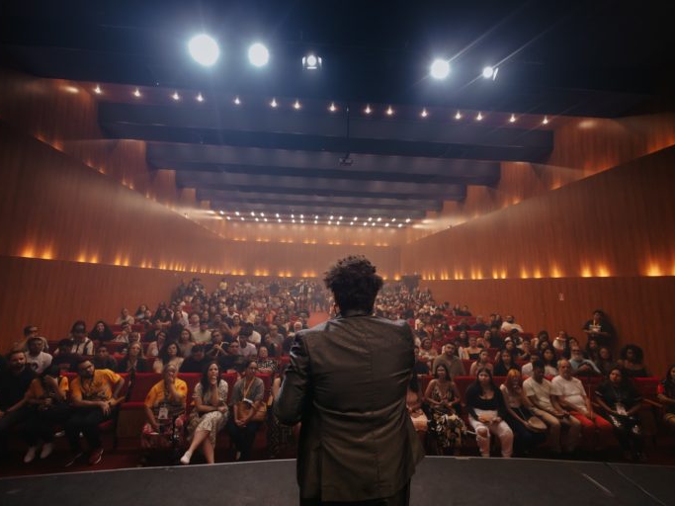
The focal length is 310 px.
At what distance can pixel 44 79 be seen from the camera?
21.8ft

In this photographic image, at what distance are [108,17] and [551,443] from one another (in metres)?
8.16

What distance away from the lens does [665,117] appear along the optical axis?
5431 mm

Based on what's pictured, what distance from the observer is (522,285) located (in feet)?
29.8

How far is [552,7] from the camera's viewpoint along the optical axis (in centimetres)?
393

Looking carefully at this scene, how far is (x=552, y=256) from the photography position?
8140 millimetres

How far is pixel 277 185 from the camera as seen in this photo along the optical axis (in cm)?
1294

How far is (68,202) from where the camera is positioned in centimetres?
746

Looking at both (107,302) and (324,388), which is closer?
(324,388)

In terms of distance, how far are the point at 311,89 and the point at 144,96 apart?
4974mm

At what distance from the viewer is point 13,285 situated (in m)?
5.94

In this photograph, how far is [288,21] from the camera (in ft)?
14.2

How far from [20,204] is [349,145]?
7.08 metres

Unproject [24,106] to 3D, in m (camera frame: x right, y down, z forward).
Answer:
(-5.99, -2.81, 6.18)

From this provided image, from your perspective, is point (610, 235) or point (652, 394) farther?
point (610, 235)

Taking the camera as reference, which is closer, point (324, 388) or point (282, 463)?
point (324, 388)

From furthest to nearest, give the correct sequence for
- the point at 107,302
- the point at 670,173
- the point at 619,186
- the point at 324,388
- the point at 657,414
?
the point at 107,302, the point at 619,186, the point at 670,173, the point at 657,414, the point at 324,388

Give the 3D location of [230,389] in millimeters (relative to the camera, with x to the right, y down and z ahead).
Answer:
(-1442, 1867, 4272)

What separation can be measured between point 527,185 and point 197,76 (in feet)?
31.6

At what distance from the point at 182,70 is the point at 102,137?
4.84 m

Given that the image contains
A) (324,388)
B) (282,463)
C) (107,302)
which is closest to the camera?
(324,388)

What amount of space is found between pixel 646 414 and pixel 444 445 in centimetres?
310

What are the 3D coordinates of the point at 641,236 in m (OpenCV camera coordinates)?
(5.91, -0.31, 5.73)
